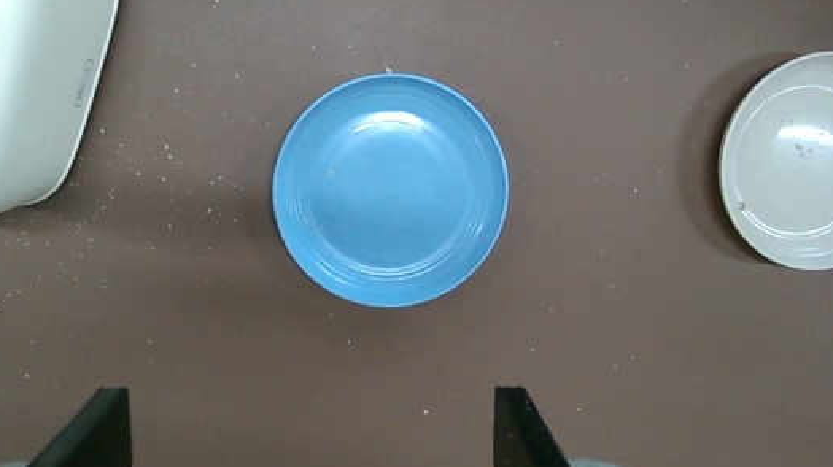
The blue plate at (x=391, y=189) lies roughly 15 inches from the fingertips.
